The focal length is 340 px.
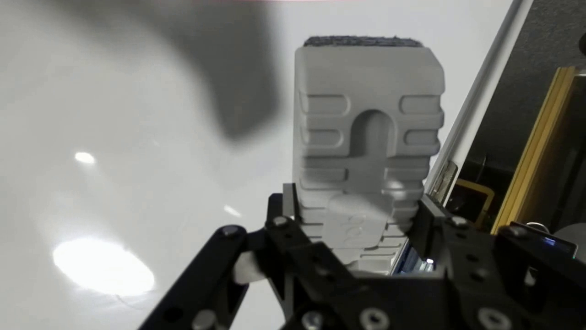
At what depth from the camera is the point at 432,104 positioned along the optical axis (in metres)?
0.129

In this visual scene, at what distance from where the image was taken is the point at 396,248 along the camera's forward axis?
163 millimetres

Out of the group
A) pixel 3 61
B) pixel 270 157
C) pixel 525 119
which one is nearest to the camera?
pixel 3 61

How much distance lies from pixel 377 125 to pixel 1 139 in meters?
0.271

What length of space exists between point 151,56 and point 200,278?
220mm

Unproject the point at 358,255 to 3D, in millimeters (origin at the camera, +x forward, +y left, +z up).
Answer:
(163, -31, -43)

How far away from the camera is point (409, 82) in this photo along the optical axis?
0.417 ft

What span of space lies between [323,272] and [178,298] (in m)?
0.039

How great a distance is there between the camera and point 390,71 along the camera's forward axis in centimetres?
12.6

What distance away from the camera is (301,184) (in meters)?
0.141

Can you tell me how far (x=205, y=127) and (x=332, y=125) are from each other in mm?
197

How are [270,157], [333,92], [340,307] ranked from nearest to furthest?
[340,307]
[333,92]
[270,157]

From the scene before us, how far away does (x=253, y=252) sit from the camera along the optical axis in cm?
12.0

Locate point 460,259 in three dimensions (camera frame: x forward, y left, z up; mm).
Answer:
(100, -49, -28)

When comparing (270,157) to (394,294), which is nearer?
(394,294)

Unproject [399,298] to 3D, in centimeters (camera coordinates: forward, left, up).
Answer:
(9.1, -2.8, -3.6)

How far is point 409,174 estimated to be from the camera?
0.469 feet

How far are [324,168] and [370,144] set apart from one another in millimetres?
21

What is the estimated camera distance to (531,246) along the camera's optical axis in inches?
4.49

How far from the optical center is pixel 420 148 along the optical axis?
135mm

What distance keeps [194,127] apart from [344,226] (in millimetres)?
192

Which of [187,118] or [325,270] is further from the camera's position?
[187,118]

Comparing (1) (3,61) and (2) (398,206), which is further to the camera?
(1) (3,61)
